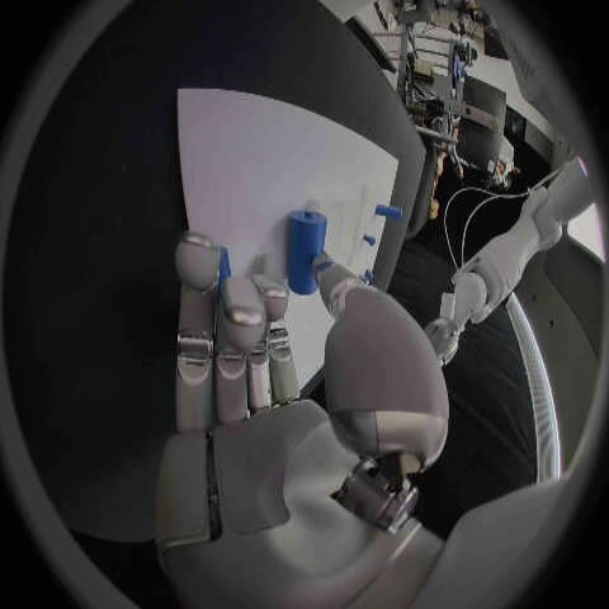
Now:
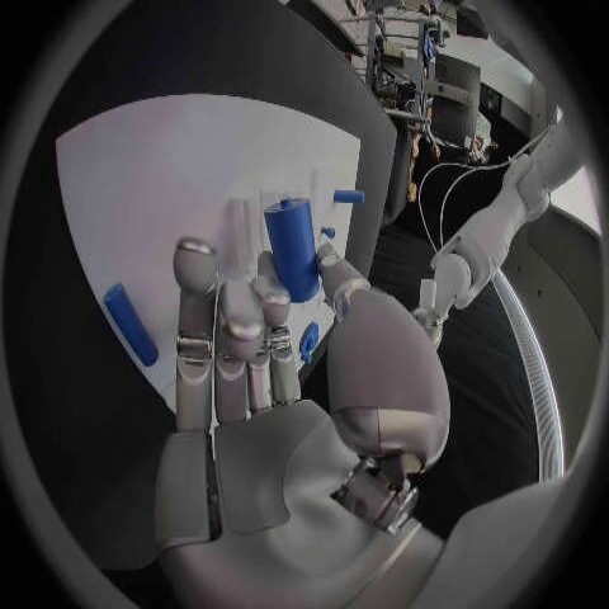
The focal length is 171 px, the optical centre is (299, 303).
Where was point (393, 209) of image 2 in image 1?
[416, 225]
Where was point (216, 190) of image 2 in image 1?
[298, 190]
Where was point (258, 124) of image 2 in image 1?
[332, 142]
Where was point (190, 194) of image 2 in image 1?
[281, 189]
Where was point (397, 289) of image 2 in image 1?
[414, 305]
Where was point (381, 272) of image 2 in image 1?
[400, 286]
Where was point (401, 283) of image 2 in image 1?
[417, 298]
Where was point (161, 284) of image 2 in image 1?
[245, 261]
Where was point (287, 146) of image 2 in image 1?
[349, 163]
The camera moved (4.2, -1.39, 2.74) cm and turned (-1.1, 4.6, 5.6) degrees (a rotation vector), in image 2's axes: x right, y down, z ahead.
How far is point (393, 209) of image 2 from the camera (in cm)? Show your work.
In image 1: (416, 225)
Lens distortion: too large to triangulate
Depth ≈ 123.4 cm
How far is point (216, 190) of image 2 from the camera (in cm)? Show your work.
In image 1: (298, 190)
Lens distortion: too large to triangulate
Depth ≈ 10.6 cm
